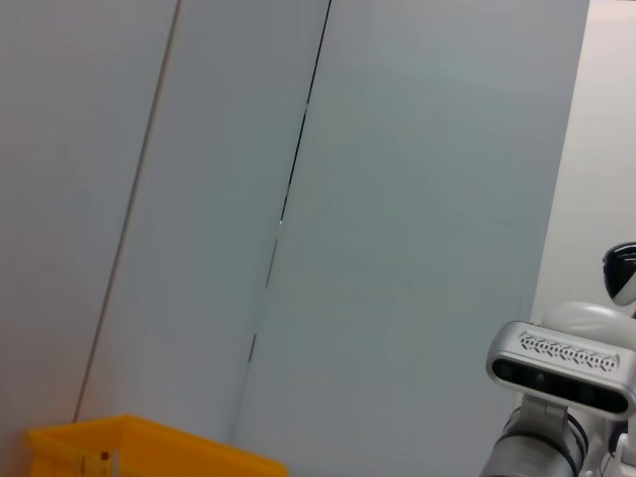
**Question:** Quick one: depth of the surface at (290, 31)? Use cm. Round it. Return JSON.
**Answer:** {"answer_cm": 92}

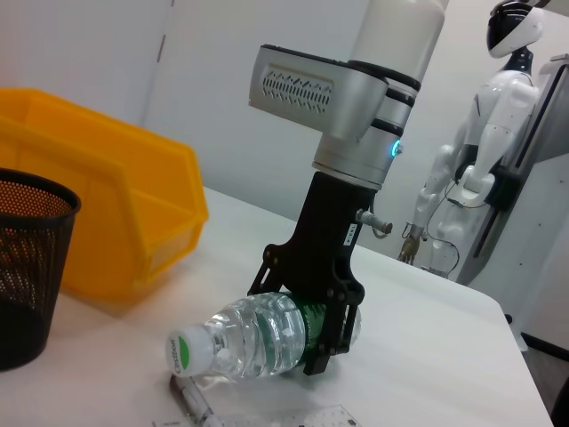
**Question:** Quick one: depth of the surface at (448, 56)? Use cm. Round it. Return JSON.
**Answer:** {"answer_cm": 264}

